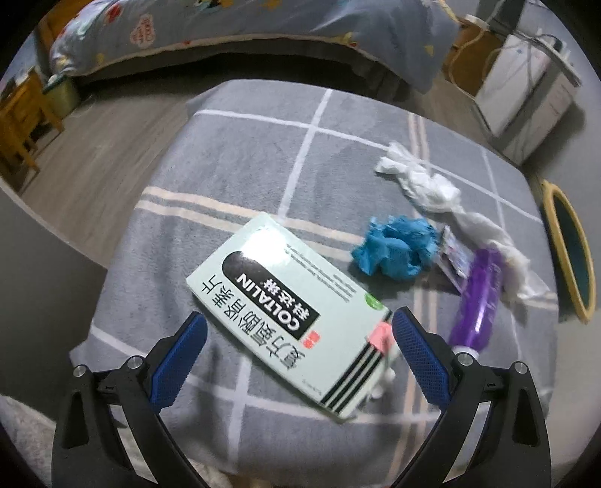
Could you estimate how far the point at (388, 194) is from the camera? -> About 19.3 centimetres from the camera.
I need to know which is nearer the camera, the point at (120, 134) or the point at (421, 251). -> The point at (421, 251) is closest.
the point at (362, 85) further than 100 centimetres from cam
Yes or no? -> No.
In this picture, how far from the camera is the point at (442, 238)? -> Somewhere near 14.6 centimetres.
